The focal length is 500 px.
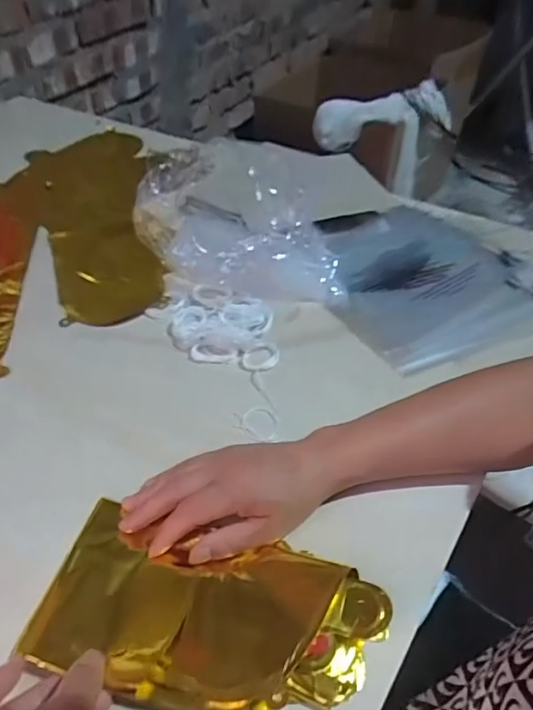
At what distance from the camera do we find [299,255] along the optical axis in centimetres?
56.5

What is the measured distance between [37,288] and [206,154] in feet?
0.779

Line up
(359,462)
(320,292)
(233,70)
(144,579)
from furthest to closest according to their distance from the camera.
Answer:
(233,70)
(320,292)
(359,462)
(144,579)

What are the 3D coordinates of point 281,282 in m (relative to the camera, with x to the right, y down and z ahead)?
(0.012, -0.069, 0.567)

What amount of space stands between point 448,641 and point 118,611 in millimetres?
585

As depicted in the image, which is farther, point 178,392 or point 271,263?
point 271,263

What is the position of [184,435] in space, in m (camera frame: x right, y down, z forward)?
(-0.077, 0.077, 0.445)

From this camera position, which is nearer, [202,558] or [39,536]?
[202,558]

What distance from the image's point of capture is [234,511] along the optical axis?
1.111 feet

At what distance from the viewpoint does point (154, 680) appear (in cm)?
26.8

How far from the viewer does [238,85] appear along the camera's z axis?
190.6 cm

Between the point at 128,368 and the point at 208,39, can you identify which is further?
the point at 208,39

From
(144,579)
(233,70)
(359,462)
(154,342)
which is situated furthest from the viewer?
(233,70)

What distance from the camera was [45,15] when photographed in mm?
1143

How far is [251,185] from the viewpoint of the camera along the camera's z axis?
0.613 metres

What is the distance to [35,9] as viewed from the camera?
3.695ft

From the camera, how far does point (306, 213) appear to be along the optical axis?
0.655 metres

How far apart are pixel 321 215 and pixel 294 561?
453 mm

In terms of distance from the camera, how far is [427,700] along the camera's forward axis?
13.28 inches

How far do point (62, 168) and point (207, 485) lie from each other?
73.3 centimetres

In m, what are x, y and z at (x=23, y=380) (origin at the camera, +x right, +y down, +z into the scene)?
(-0.239, 0.028, 0.473)

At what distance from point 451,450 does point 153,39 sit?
4.604 ft

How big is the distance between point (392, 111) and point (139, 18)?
0.759 metres
